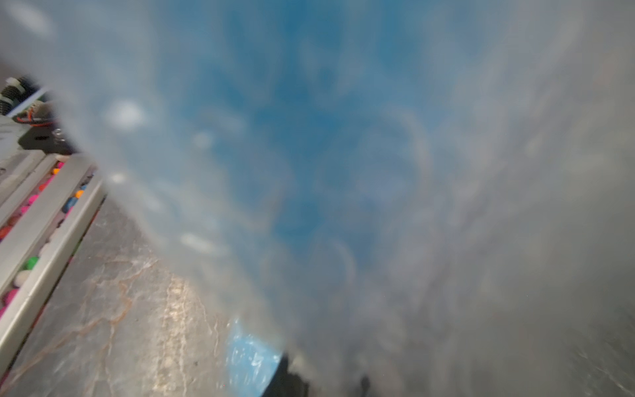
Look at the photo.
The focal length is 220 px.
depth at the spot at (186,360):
12 centimeters.
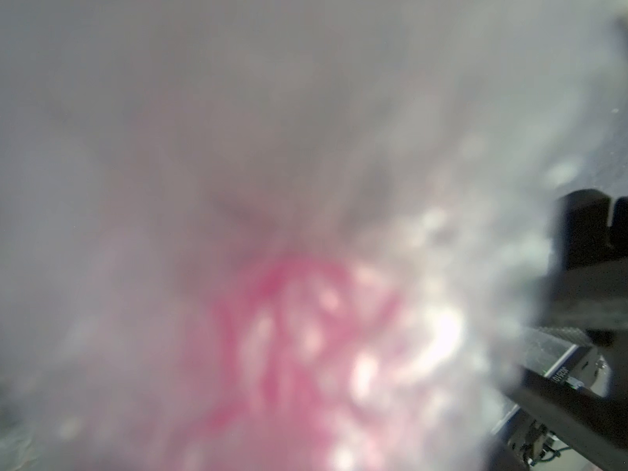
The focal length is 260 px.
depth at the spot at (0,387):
9 centimeters.
